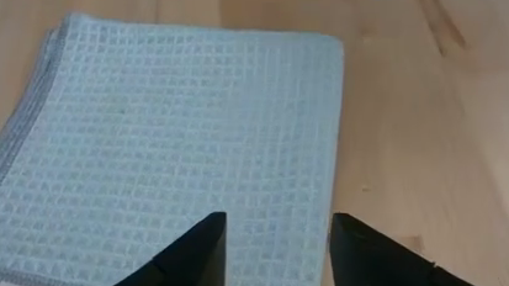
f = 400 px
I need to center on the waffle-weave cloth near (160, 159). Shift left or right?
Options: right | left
left
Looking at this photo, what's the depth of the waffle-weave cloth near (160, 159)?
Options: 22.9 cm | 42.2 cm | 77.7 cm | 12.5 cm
22.9 cm
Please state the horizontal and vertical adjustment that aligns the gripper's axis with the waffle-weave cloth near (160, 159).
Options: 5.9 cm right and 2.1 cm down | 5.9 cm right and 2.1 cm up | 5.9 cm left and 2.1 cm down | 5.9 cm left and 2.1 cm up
5.9 cm left and 2.1 cm down
